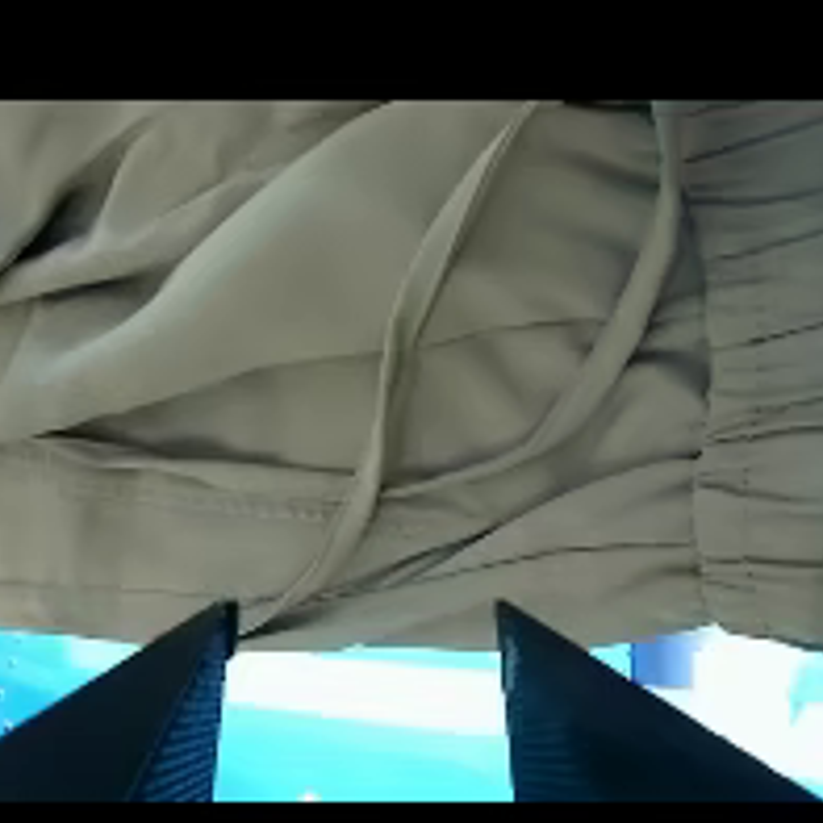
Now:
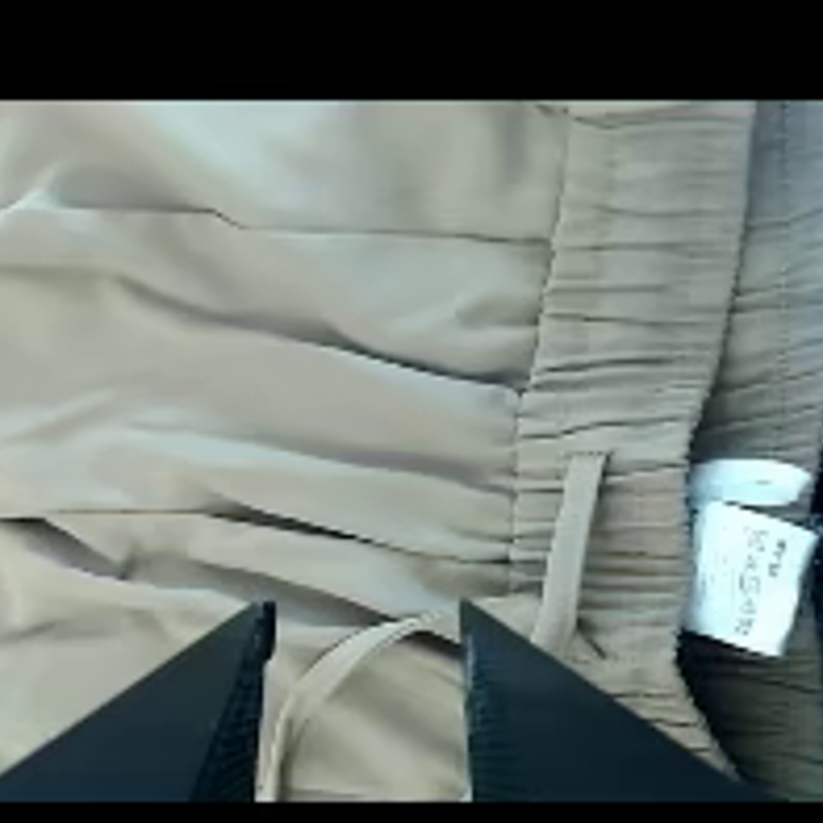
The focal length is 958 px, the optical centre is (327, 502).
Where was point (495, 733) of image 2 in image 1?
on the gripper
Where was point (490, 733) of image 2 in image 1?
on the gripper
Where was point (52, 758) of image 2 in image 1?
on the gripper
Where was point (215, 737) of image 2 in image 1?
on the gripper
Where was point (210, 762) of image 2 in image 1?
on the gripper
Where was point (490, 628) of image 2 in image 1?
on the gripper
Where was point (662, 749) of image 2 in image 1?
on the gripper
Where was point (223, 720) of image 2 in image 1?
on the gripper
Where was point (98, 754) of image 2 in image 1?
on the gripper
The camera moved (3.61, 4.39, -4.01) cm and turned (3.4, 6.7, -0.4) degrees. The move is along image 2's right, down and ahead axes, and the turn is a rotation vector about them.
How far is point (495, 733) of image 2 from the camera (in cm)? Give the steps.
Same point in image 1: it moves with the camera, so can't triangulate
Depth ≈ 13.6 cm
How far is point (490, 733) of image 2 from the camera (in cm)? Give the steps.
Same point in image 1: it moves with the camera, so can't triangulate
Depth ≈ 14.0 cm
